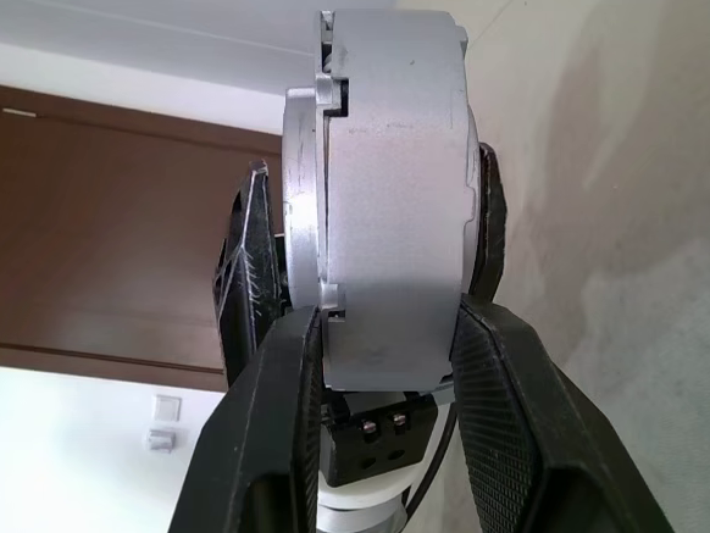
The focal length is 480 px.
[INFO] the motor housing near 395,189/the surface at 705,340 closer to camera: the motor housing near 395,189
[INFO] the surface at 339,457/the surface at 343,84 closer to camera: the surface at 343,84
[INFO] the surface at 365,104/the surface at 532,445 closer to camera: the surface at 532,445
[INFO] camera-to-surface at 455,359 distance: 9 cm
[INFO] the surface at 447,31 depth: 10 cm
[INFO] straight-line distance the motor housing near 395,189 to the surface at 447,31: 4 cm
